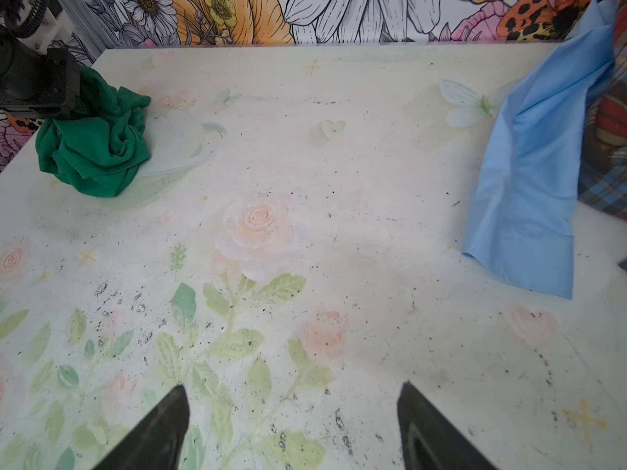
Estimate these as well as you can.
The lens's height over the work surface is 26.6 cm.
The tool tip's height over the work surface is 16.2 cm.
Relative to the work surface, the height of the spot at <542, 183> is 1.6 cm.
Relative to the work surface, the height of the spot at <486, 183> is 4.5 cm.
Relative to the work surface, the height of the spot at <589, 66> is 5.6 cm.
